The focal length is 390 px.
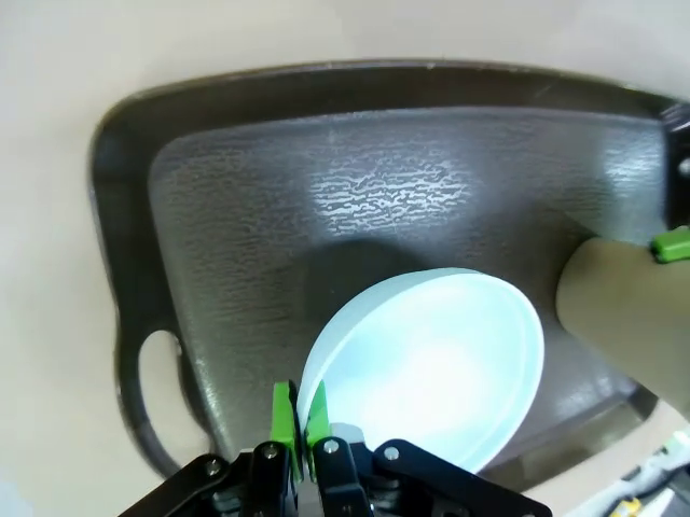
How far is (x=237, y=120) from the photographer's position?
0.504 feet

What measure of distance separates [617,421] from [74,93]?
45.1 centimetres

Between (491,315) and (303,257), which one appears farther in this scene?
(303,257)

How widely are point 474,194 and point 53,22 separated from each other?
0.229 m

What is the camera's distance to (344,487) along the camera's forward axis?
0.084 metres

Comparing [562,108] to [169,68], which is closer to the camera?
[169,68]

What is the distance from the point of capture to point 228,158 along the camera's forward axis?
0.160 meters

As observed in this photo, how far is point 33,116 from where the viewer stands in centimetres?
13.5

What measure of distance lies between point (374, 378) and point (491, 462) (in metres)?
0.175

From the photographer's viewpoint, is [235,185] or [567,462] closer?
[235,185]

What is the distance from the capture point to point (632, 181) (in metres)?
0.210

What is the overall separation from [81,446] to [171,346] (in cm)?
10.7

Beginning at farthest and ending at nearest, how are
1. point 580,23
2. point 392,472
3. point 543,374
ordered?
point 543,374 > point 580,23 > point 392,472

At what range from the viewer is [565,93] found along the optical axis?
0.551 ft

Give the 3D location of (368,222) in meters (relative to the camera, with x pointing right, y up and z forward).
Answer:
(0.015, 0.021, 0.181)

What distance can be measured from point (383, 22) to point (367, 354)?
149mm

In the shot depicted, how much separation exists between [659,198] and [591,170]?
0.300 feet

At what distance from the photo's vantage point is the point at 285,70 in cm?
13.1

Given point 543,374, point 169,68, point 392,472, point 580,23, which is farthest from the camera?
point 543,374

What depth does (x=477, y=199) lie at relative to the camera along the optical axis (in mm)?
189

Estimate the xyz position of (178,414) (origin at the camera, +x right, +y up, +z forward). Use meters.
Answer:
(-0.080, -0.075, 0.179)

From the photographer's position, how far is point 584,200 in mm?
205

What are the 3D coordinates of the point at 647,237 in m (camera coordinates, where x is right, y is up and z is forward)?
(0.234, 0.022, 0.228)
